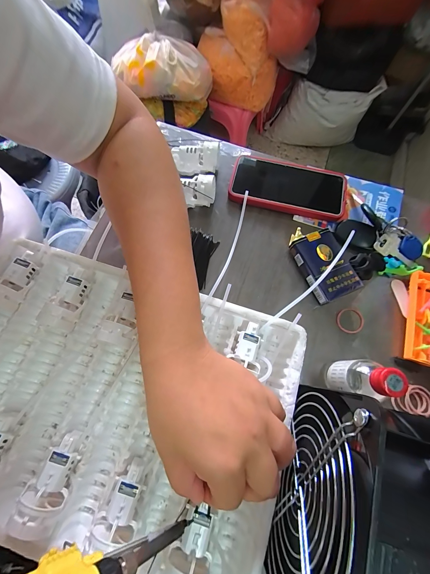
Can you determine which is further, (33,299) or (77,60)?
(33,299)

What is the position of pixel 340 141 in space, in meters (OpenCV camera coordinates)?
(0.696, -0.808, 1.377)

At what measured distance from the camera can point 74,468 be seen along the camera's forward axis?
0.225 metres

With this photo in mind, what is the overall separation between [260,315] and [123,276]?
0.153m

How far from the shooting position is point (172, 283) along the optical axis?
0.205m

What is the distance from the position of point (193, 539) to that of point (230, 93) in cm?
135.1

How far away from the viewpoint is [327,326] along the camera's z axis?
0.999 feet

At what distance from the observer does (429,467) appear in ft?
0.467

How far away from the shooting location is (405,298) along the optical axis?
1.028 ft

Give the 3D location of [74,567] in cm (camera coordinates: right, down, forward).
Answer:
(-8.0, 15.9, 14.0)

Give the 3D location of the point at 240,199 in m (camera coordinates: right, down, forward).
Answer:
(0.035, -0.121, 0.341)

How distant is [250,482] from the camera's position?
0.182 metres

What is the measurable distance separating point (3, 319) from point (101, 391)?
0.142 meters

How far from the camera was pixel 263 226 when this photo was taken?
0.344 metres

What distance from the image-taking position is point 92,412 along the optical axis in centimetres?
26.0

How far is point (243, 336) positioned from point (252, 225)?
169 mm

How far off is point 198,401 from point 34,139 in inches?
9.62

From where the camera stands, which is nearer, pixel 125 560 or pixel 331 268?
pixel 125 560

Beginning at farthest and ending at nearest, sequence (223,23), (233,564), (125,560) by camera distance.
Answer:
(223,23)
(233,564)
(125,560)

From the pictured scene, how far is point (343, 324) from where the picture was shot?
11.90 inches

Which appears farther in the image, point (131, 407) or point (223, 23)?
point (223, 23)

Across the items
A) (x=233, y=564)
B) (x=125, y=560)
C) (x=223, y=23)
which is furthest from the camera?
(x=223, y=23)

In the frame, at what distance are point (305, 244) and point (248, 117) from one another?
1.165m
